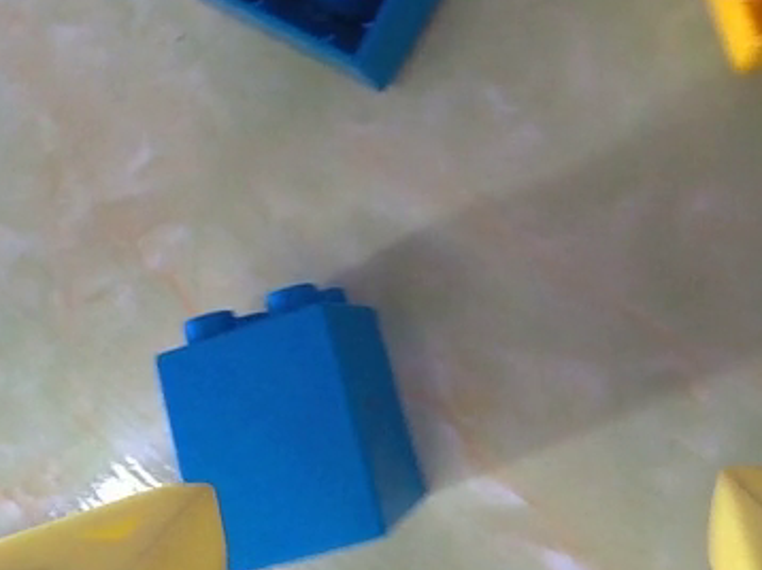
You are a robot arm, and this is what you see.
Give the distance from the end effector fingertips to the tipped blue brick at [282, 413].

About 0.051m.

